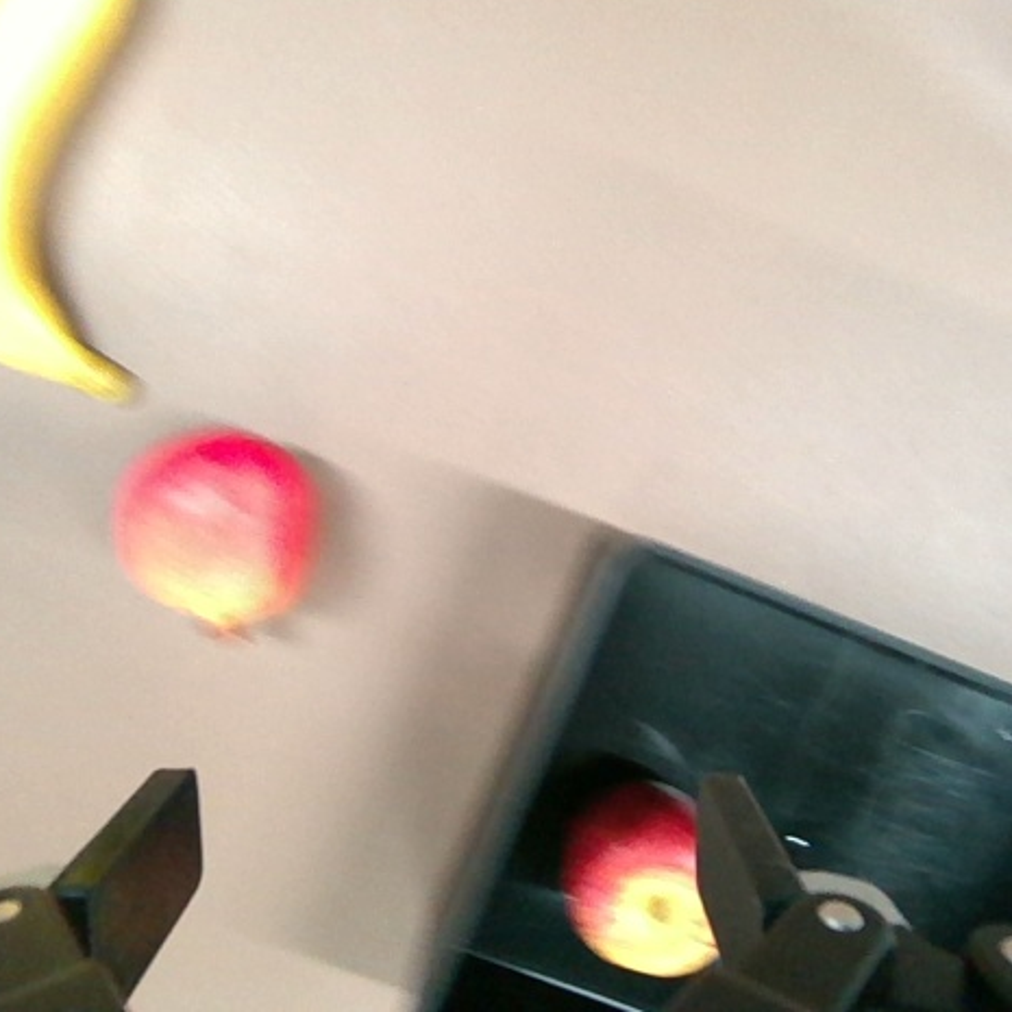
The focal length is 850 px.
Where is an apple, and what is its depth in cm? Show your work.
Pixel: (216, 510)
Edges: (175, 607), (260, 438)
Span in pixels = √((260 − 175)² + (607 − 438)²) = 189 px
True span ≈ 7.4 cm
Distance from the camera = focal length × true span / span in pixels = 850 × 7.4 / 189 = 33.3 cm
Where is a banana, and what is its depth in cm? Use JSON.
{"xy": [22, 53], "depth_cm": 33.7}
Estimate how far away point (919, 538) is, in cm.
39.0
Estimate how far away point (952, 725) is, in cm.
40.1
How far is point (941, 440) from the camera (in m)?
0.384
